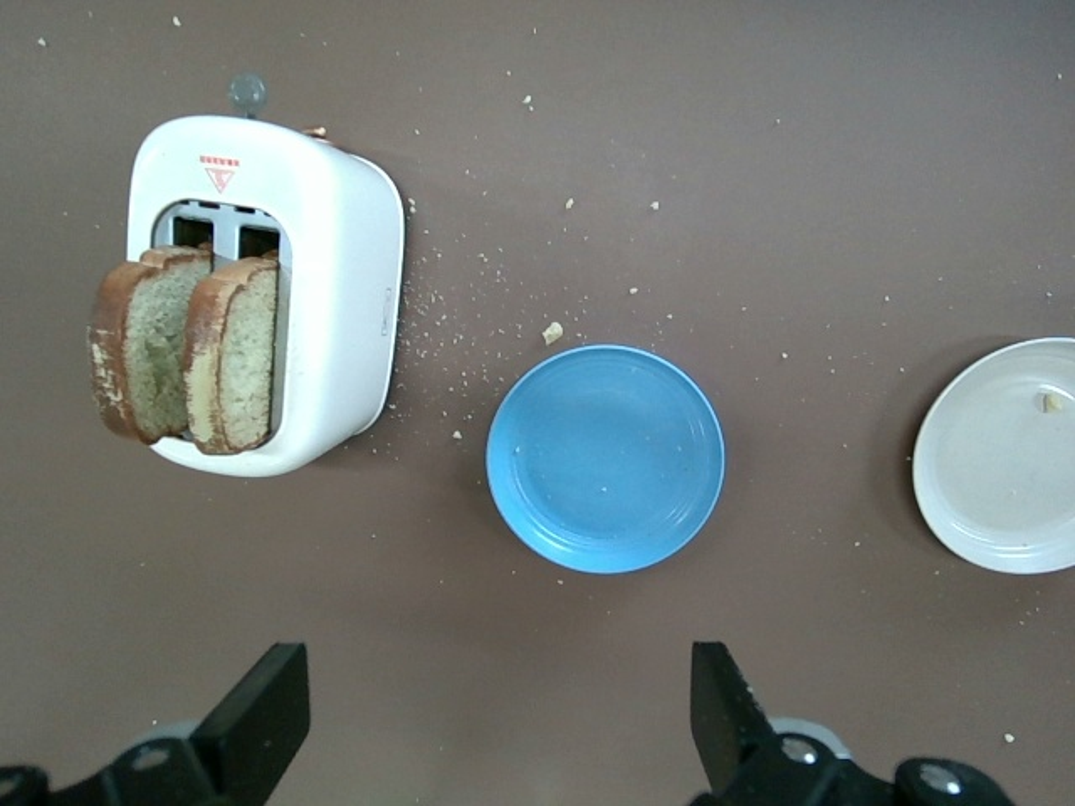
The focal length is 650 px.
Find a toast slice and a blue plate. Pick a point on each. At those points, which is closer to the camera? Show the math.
Toast slice: pixel (140, 309), depth ≈ 33.9 cm
Blue plate: pixel (607, 444), depth ≈ 55.9 cm
Depths: 33.9 < 55.9
Closer to the camera: toast slice
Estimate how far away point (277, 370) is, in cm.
40.6
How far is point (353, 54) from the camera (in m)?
0.513
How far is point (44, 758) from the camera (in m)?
0.674
